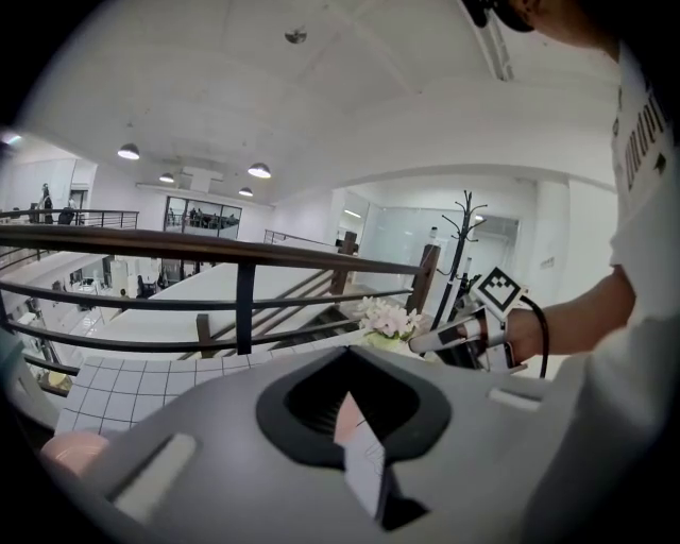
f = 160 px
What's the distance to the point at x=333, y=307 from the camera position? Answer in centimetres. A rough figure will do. 265 cm.
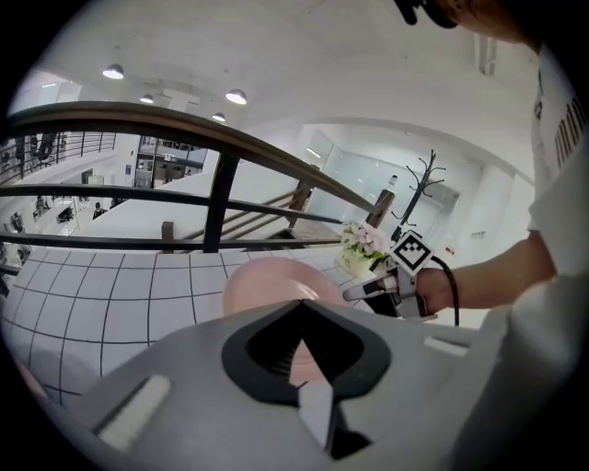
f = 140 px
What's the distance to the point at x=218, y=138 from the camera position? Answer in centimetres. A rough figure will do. 30 cm.
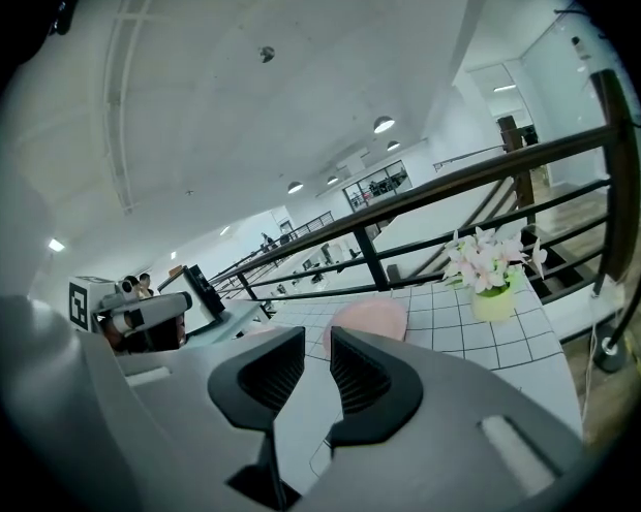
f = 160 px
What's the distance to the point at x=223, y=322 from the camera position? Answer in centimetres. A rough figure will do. 99 cm.
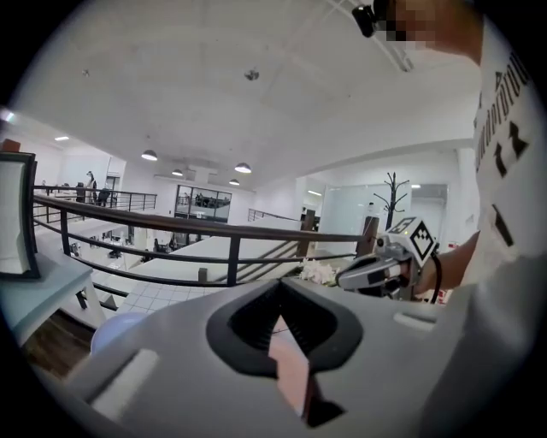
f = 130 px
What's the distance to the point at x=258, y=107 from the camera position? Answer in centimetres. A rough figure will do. 249 cm.
